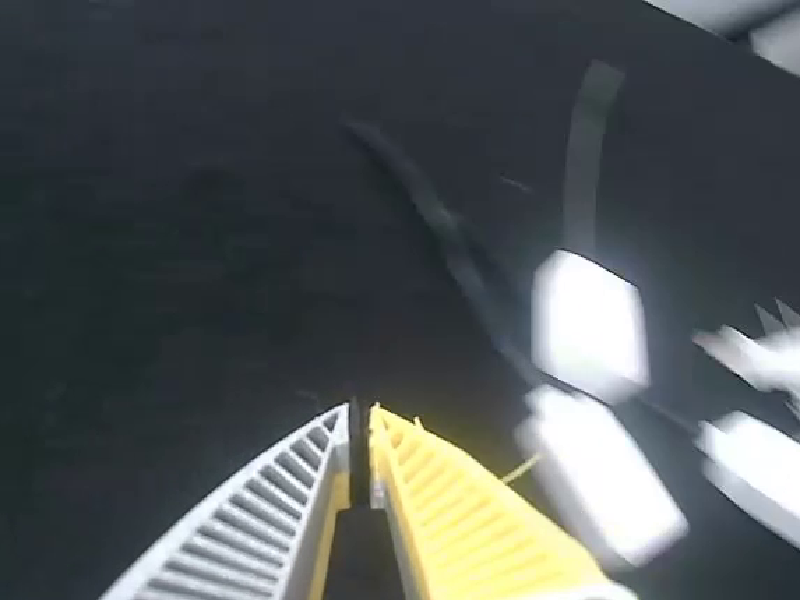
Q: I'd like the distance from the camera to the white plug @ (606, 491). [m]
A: 0.201
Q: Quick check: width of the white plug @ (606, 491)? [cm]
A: 3.3
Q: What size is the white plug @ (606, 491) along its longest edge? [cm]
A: 6.4
